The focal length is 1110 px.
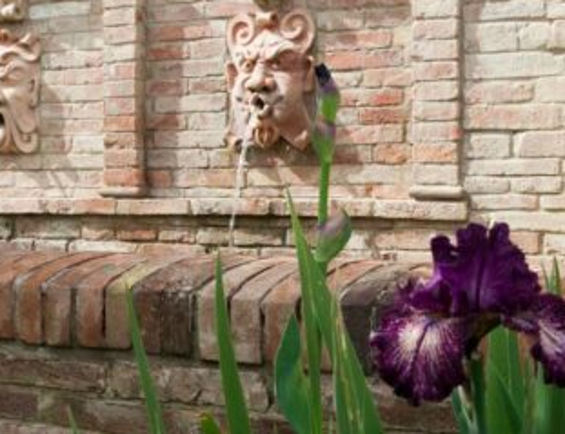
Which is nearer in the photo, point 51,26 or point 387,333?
point 387,333

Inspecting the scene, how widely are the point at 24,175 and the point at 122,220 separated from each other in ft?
2.85

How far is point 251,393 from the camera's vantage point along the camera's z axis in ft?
7.62

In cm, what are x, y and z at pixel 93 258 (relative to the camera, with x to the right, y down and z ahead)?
(-48, 11, 277)

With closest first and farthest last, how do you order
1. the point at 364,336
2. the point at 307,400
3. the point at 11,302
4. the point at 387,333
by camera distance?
the point at 387,333 → the point at 307,400 → the point at 364,336 → the point at 11,302

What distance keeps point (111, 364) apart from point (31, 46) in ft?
15.9

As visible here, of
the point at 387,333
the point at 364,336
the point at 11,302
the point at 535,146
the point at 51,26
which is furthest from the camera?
the point at 51,26

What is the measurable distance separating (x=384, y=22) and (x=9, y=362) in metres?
3.82

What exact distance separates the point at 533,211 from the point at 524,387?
4.22m

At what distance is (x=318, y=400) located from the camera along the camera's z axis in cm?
122

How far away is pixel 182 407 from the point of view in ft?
7.90

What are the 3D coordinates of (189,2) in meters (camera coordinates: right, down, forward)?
(-0.55, -1.27, 6.49)

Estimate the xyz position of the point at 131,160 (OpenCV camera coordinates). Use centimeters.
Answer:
(-90, -33, 655)

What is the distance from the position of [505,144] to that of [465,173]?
0.25 m

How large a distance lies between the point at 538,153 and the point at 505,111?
27 cm

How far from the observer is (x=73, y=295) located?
2503mm

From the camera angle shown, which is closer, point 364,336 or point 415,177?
point 364,336

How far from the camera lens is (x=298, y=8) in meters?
6.14

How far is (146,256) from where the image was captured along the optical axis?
278 cm

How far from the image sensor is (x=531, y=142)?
219 inches

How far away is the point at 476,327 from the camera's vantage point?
1011mm

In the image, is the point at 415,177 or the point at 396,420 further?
the point at 415,177

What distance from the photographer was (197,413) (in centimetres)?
239
